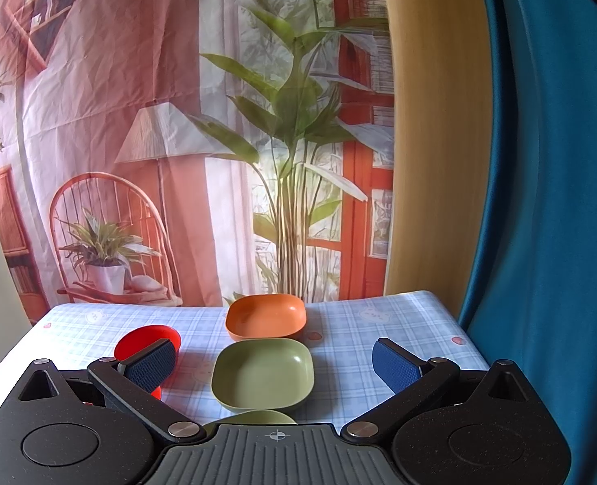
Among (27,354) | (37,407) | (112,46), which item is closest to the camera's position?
(37,407)

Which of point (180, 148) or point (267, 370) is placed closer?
point (267, 370)

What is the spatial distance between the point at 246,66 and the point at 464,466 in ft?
2.136

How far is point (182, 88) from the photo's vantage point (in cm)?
54.9

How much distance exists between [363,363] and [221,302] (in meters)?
0.417

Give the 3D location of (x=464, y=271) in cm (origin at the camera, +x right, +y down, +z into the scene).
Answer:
(44.0, 6.7, 71.6)

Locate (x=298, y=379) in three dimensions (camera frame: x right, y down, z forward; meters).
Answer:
(0.002, 0.205, 0.426)

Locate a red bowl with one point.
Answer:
[146,343]

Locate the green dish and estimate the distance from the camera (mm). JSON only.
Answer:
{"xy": [263, 373], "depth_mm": 442}

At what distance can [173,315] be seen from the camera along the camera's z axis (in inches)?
23.45

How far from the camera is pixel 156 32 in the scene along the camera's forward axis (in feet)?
1.635

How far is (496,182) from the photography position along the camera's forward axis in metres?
0.583

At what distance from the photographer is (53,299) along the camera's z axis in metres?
0.760

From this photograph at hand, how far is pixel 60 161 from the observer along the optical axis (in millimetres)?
598

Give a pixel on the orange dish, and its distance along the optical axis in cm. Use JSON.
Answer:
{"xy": [266, 320], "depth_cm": 58.4}

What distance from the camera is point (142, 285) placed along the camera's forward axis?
0.724 m

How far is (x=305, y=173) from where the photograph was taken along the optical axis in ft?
2.017

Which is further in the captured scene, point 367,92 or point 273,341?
point 367,92

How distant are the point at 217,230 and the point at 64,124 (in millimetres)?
510

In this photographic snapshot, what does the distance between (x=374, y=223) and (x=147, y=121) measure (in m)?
0.543

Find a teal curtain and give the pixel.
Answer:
[549, 229]
